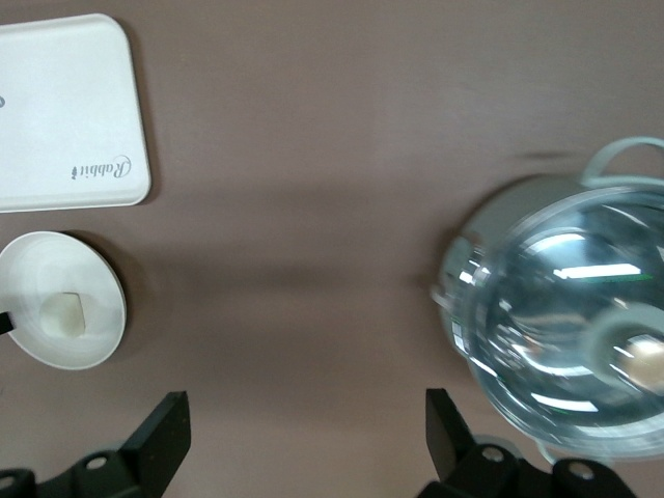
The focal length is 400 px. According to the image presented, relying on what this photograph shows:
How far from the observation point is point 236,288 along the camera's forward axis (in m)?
0.521

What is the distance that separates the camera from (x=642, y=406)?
1.238ft

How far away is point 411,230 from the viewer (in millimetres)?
469

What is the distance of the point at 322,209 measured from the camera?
479 mm

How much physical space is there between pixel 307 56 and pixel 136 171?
0.828ft

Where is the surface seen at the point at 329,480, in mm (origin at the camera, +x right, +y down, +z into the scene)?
(-7, 329, 569)

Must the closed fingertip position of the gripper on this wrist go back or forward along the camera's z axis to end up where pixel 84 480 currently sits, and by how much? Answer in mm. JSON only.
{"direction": "back", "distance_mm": 68}

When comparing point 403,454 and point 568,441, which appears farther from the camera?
point 403,454

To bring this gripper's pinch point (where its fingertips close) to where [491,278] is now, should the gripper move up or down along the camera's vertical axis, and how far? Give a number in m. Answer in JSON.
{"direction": "up", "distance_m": 0.035}

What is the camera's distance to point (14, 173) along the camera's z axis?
0.525 m

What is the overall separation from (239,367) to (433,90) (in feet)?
1.393

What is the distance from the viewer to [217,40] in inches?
17.74

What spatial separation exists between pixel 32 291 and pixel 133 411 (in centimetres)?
22.4

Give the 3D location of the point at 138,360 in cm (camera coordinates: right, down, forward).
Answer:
(-28.1, 15.7, 57.1)

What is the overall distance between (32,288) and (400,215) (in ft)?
1.706

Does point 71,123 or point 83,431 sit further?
point 83,431

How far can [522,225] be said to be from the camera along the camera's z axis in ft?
1.093

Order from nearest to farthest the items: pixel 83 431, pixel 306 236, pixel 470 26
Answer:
pixel 470 26 < pixel 306 236 < pixel 83 431

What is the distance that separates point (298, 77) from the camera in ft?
1.466

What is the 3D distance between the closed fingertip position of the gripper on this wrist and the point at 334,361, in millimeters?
370

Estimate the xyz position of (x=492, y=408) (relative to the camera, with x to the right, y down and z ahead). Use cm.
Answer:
(20.0, 20.0, 50.5)

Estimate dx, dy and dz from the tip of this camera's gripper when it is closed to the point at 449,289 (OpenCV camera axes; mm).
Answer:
(121, -22, 222)

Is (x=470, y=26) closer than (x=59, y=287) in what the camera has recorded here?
Yes

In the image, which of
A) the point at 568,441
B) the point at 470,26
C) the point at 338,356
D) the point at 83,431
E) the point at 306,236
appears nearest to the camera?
the point at 568,441

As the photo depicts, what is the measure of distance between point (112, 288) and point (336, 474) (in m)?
0.402

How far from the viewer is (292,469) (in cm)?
57.4

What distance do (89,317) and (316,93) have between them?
429 millimetres
